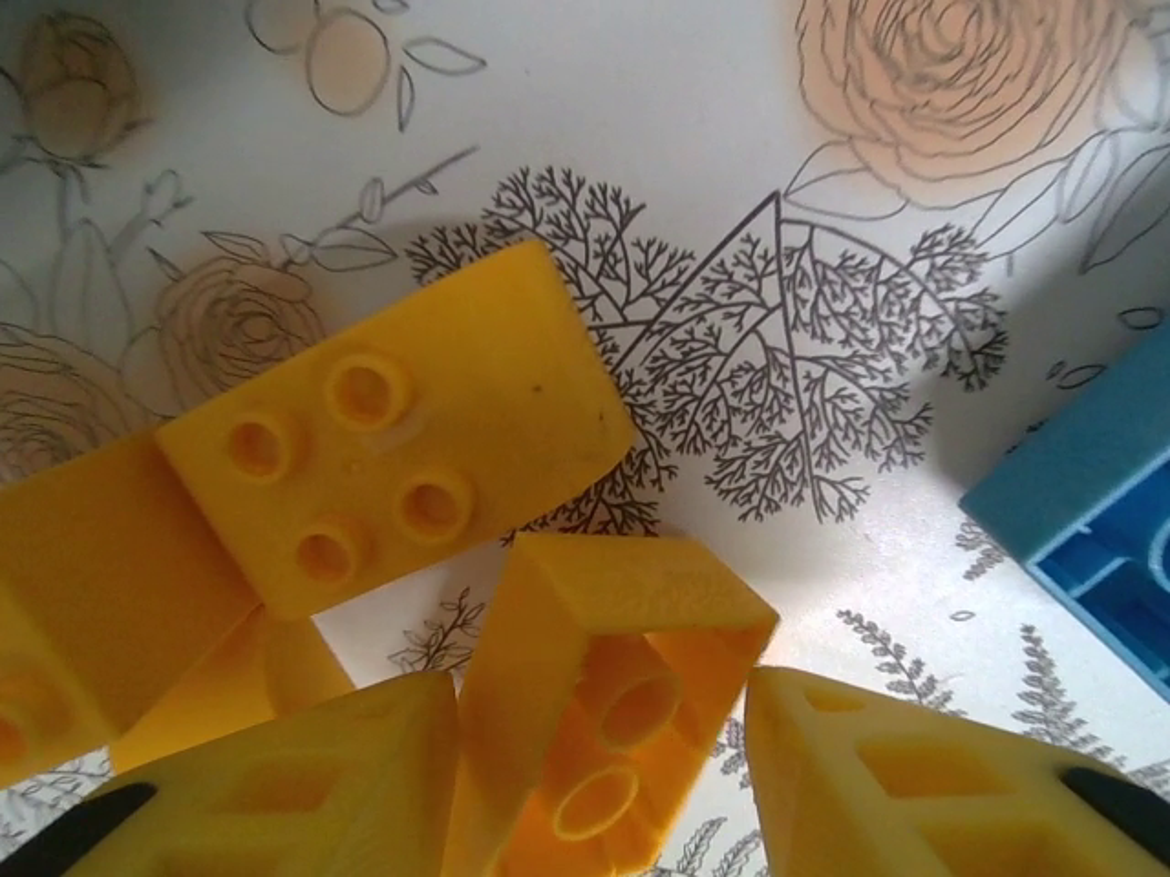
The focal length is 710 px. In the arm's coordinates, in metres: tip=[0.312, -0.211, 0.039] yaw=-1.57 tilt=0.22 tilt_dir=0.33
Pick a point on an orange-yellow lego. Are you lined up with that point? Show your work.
Orange-yellow lego: at (618, 647)
Going straight down, the gripper lands at: (604, 700)
Offset right in the picture ≈ 0.002 m
Offset up in the picture ≈ 0.012 m
Picture right, in the arm's axes = (cos(yaw), sin(yaw)) = (cos(-1.57), sin(-1.57)) = (0.001, -1.000)
Picture up, in the arm's axes = (-sin(yaw), cos(yaw)) = (1.000, 0.001)
Move = offset right × picture right + offset up × picture up = 0.002 × (0.001, -1.000) + 0.012 × (1.000, 0.001) = (0.012, -0.002) m
Goal = tip + move = (0.312, -0.211) + (0.012, -0.002) = (0.324, -0.213) m
Length of the move = √(0.012² + (-0.002)²) = 0.012 m
Lined up (within 0.02 m)? 0.012 < 0.02, so yes
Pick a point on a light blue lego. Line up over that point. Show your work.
Light blue lego: at (1074, 503)
Going straight down, the gripper lands at: (604, 700)
Offset right in the picture ≈ 0.055 m
Offset up in the picture ≈ 0.028 m
Picture right, in the arm's axes = (cos(yaw), sin(yaw)) = (cos(-1.57), sin(-1.57)) = (0.001, -1.000)
Picture up, in the arm's axes = (-sin(yaw), cos(yaw)) = (1.000, 0.001)
Move = offset right × picture right + offset up × picture up = 0.055 × (0.001, -1.000) + 0.028 × (1.000, 0.001) = (0.028, -0.055) m
Goal = tip + move = (0.312, -0.211) + (0.028, -0.055) = (0.340, -0.266) m
Length of the move = √(0.028² + (-0.055)²) = 0.062 m
Lined up before the move (within 0.02 m)? 0.062 ≥ 0.02, so no
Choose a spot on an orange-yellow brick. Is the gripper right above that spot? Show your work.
Orange-yellow brick: at (119, 583)
Going straight down, the gripper lands at: (604, 700)
Offset right in the picture ≈ -0.060 m
Offset up in the picture ≈ 0.017 m
Picture right, in the arm's axes = (cos(yaw), sin(yaw)) = (cos(-1.57), sin(-1.57)) = (0.001, -1.000)
Picture up, in the arm's axes = (-sin(yaw), cos(yaw)) = (1.000, 0.001)
Move = offset right × picture right + offset up × picture up = -0.060 × (0.001, -1.000) + 0.017 × (1.000, 0.001) = (0.017, 0.060) m
Goal = tip + move = (0.312, -0.211) + (0.017, 0.060) = (0.329, -0.151) m
Length of the move = √(0.017² + 0.060²) = 0.062 m
Lined up (within 0.02 m)? 0.062 ≥ 0.02, so no
